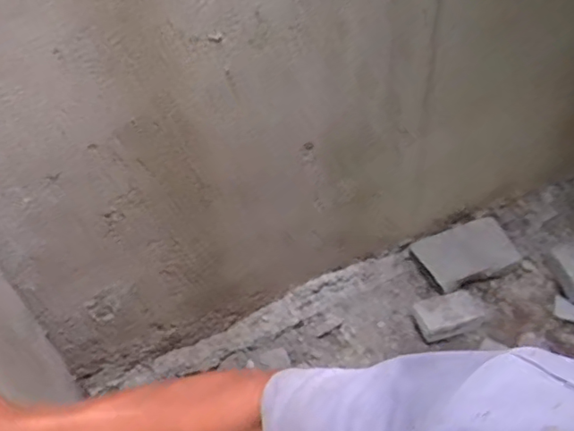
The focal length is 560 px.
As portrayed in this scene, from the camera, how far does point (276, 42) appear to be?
1180mm

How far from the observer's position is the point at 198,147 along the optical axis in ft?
4.038

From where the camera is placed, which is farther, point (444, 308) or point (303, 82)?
point (444, 308)

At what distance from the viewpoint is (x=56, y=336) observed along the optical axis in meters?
1.384

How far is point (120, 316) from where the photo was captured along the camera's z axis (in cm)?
146.1

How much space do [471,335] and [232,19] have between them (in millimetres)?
1175

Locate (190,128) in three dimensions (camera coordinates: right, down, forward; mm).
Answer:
(-204, -185, 1188)

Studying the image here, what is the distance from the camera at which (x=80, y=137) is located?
43.67 inches

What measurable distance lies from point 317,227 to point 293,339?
35.0cm

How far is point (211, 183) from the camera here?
51.57 inches

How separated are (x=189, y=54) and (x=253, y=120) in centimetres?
24.9

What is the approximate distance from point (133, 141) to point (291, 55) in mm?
390

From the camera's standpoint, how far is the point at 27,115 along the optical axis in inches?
40.58

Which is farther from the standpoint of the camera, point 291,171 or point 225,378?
point 291,171

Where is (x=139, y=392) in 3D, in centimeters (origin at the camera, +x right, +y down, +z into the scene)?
(-12.6, 15.0, 47.6)

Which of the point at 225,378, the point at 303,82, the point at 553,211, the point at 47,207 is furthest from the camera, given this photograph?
the point at 553,211

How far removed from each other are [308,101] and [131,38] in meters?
0.474

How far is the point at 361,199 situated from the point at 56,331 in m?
0.955

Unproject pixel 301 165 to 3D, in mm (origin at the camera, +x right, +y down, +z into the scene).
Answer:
(38, -129, 1462)

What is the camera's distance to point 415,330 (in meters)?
1.693

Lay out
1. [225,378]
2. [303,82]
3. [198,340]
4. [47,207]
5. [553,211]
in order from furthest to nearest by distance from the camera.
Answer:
1. [553,211]
2. [198,340]
3. [303,82]
4. [47,207]
5. [225,378]

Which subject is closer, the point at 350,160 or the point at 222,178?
the point at 222,178

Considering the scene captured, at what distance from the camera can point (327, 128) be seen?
1450 mm
